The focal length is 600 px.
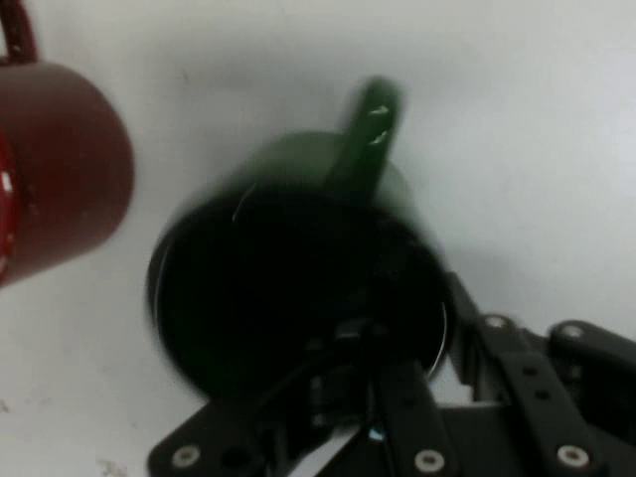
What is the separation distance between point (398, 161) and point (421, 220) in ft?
0.089

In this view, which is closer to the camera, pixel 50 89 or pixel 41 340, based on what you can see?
pixel 50 89

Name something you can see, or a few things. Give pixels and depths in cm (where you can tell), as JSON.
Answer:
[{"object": "red mug", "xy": [55, 163], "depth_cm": 20.4}, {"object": "green mug", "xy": [297, 287]}]

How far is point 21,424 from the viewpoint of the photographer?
0.288 meters

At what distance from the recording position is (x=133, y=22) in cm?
24.2

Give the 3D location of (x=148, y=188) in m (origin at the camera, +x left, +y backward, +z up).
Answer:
(0.072, -0.254, 0.021)

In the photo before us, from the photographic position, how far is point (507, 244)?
23.1 centimetres

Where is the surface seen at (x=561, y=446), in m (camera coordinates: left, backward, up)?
(-0.038, -0.094, -0.032)

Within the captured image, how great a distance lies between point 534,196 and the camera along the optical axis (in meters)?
0.226

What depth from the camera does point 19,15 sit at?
24.2cm

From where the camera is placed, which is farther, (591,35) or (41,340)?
(41,340)

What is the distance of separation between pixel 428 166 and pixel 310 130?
48 mm

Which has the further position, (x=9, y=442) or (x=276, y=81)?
(x=9, y=442)

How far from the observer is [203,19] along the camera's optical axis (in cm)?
23.6

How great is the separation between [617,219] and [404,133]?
0.084 meters

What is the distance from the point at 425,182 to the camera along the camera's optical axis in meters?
0.232

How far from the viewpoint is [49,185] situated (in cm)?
20.0
